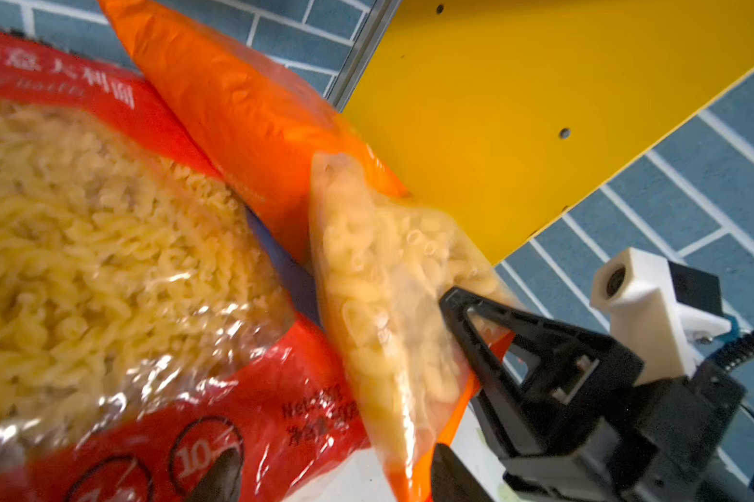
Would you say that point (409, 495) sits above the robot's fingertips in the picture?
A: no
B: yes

A

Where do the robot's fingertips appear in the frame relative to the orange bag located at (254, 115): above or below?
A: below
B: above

A

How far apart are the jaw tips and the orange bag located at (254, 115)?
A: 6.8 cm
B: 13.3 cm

B

